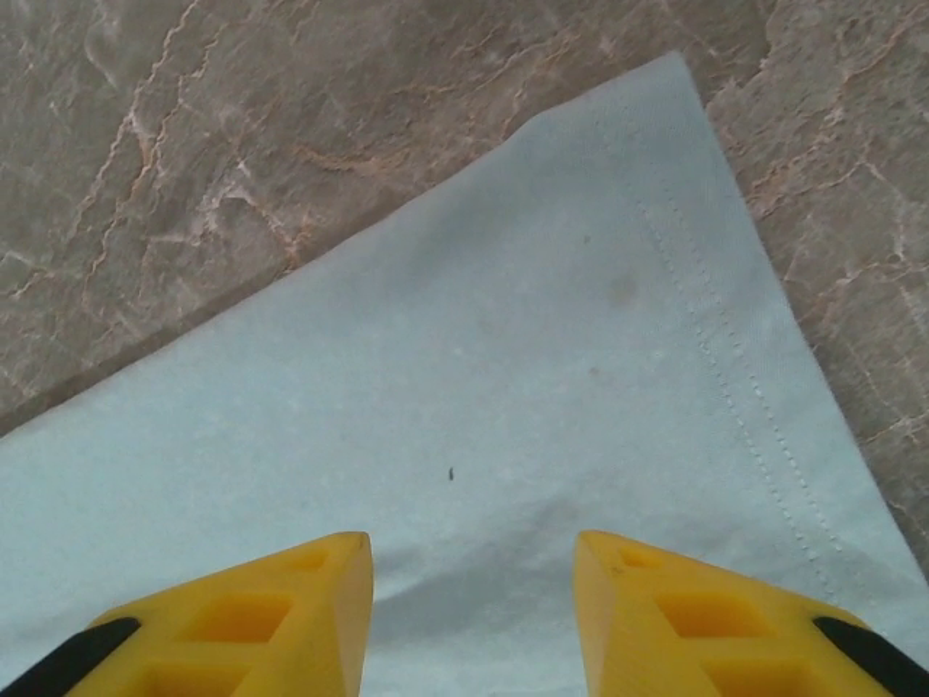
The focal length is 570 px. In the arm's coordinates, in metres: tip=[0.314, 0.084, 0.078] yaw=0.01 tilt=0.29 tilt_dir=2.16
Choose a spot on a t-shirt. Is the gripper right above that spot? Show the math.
T-shirt: pixel (508, 363)
Going straight down, the gripper lands at: (509, 425)
Gap right in the picture ~ 0.000 m
Gap up in the picture ~ 0.017 m
Picture right, in the arm's axes = (cos(yaw), sin(yaw)) = (cos(0.01), sin(0.01)) = (1.000, 0.010)
Picture up, in the arm's axes = (-sin(yaw), cos(yaw)) = (-0.010, 1.000)
Move = gap right * picture right + gap up * picture up = 0.000 * (1.000, 0.010) + 0.017 * (-0.010, 1.000) = (0.000, 0.017) m
New position = tip + move = (0.314, 0.084) + (0.000, 0.017) = (0.314, 0.101) m
Distance to move = sqrt(0.000**2 + 0.017**2) = 0.017 m
Lined up (within 0.02 m)? 0.017 < 0.02, so yes
